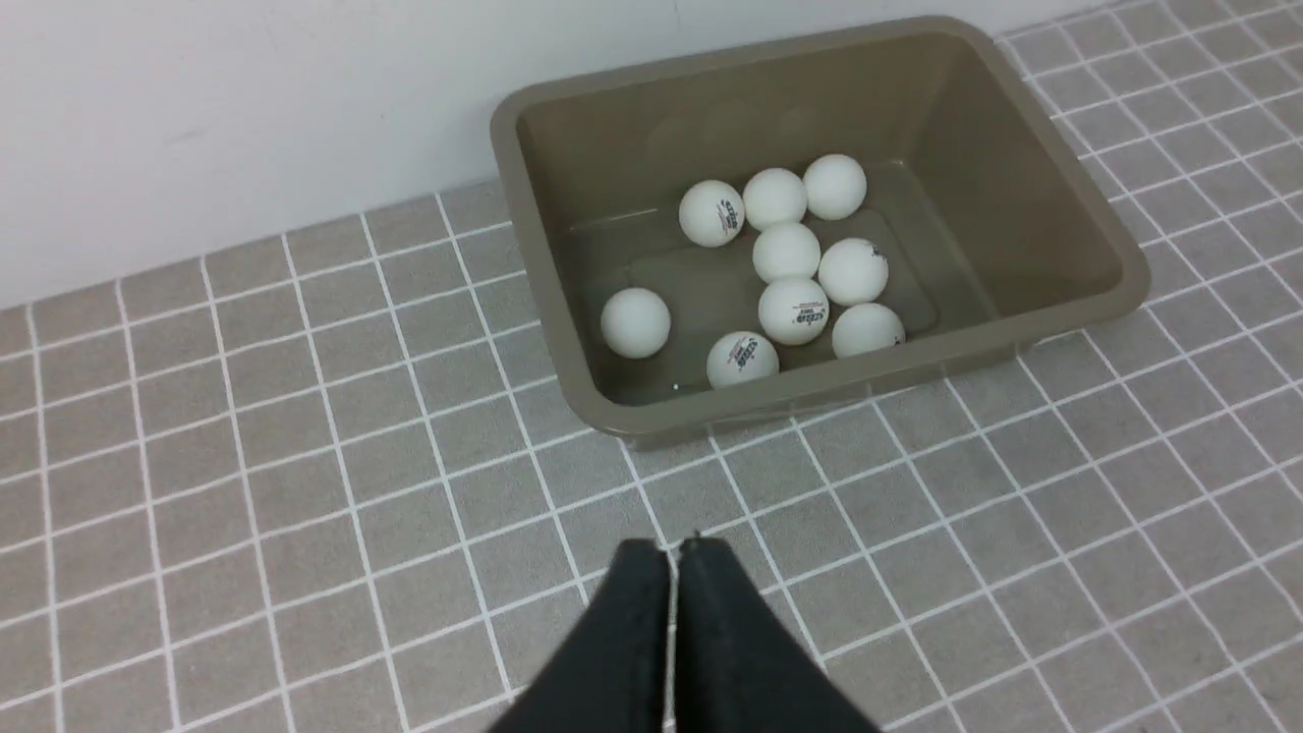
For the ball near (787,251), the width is 3.9cm.
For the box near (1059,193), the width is 31.1cm.
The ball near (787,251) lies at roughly 53.9cm from the camera.
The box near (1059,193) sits 51.1cm from the camera.
